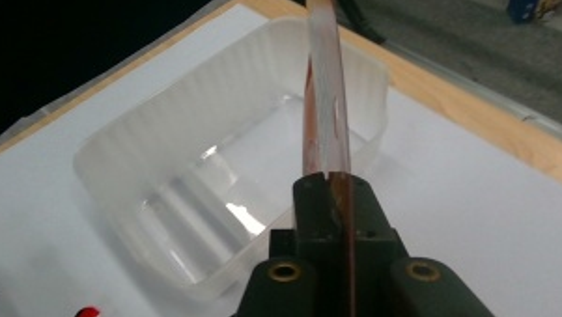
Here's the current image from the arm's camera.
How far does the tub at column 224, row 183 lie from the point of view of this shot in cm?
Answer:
38.9 centimetres
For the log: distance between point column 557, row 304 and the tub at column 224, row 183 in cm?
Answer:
28.9 centimetres
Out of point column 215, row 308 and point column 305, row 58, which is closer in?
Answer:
point column 215, row 308
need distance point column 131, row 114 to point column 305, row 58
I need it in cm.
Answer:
17.4 centimetres
